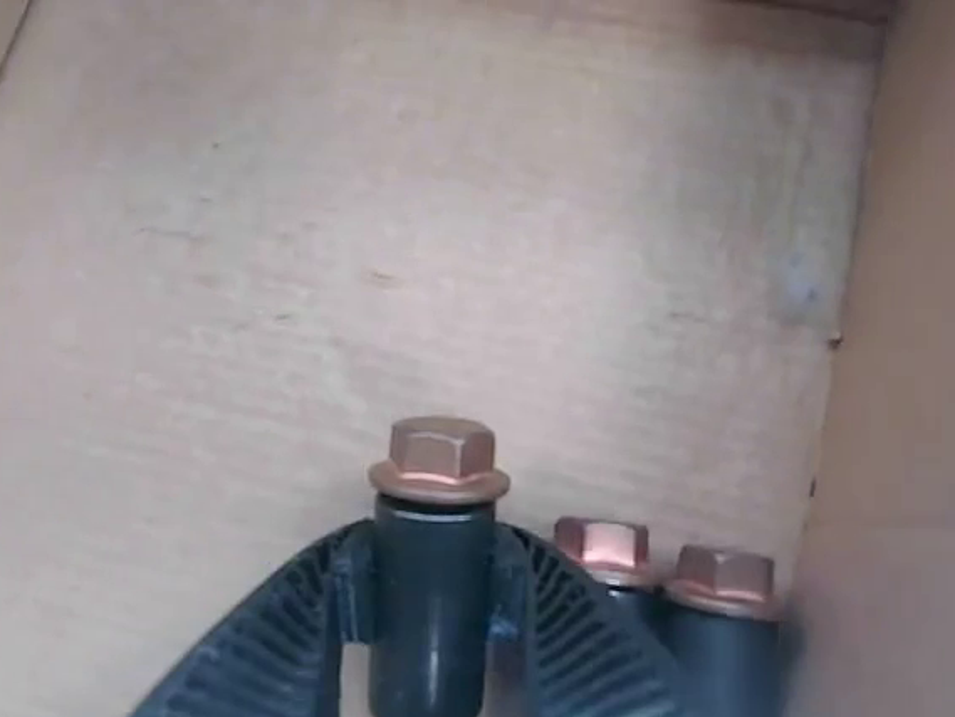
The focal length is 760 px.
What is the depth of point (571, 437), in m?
0.157
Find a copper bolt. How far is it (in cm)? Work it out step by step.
Position in the image: (438, 462)
Endpoints: (383, 460), (494, 460)
Apparent size = 494 - 383 = 111 px
Actual size ≈ 1.7 cm
Distance = focal length * actual size / apparent size = 760 * 1.7 / 111 = 11.6 cm
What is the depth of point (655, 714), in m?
0.085
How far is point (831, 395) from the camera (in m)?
0.153
